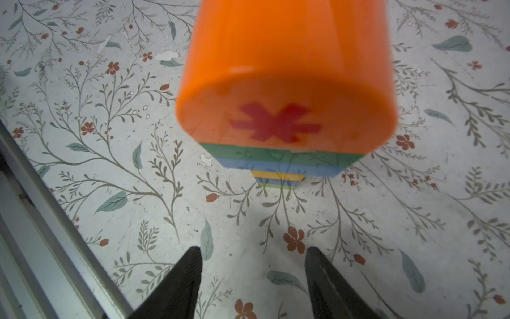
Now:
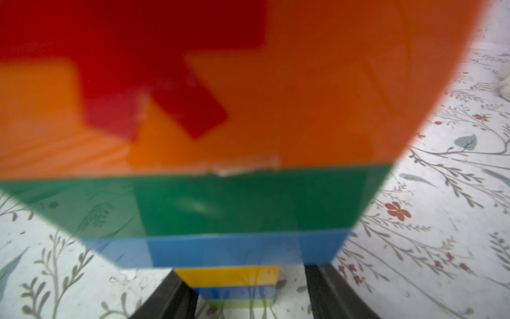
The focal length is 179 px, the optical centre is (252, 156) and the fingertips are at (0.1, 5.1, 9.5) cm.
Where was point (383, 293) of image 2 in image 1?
[366, 192]
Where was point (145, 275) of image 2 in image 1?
[217, 164]
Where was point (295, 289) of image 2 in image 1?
[310, 183]
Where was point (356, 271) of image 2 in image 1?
[354, 178]
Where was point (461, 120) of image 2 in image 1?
out of view
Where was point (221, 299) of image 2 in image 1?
[264, 183]
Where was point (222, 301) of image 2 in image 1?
[264, 183]
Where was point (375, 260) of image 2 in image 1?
[370, 173]
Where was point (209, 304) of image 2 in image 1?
[258, 184]
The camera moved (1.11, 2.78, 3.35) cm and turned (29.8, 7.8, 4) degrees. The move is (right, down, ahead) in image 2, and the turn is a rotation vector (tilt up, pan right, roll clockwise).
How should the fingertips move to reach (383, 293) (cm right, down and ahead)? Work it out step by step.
Match in image 1: (366, 192)
Lens distortion: small, but non-square pixels can throw off triangulation
Depth by eye ≈ 9.4 cm
Right of the camera ≈ 6.9 cm
Down from the camera ≈ 6.7 cm
Offset = (right, down, depth) - fingertips = (6.9, 6.7, 9.4) - (0.1, 5.1, 9.5) = (6.8, 1.6, -0.1) cm
Between the fingers? no
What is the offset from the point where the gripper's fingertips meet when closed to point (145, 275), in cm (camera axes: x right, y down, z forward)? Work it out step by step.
Match in image 1: (217, 164)
Lens distortion: small
Without the rotation = (217, 164) rotated by (-29.8, -7.8, -4) degrees = (185, 277)
Disparity in x = 185 - 145 = 40 px
Pixels from centre = 185 - 252 = -67 px
Depth = (focal length × move right - pixels from centre × move ahead) / disparity = (179 × 1.11 - (-67) × 3.35) / 40 = (198.69 - (-224.45)) / 40 = 423.14 / 40 = 10.6 cm
Right of the camera ≈ -6.4 cm
Down from the camera ≈ 6.6 cm
Offset = (right, down, depth) - fingertips = (-6.4, 6.6, 10.6) - (0.1, 5.1, 9.5) = (-6.5, 1.5, 1.1) cm
Between the fingers? no
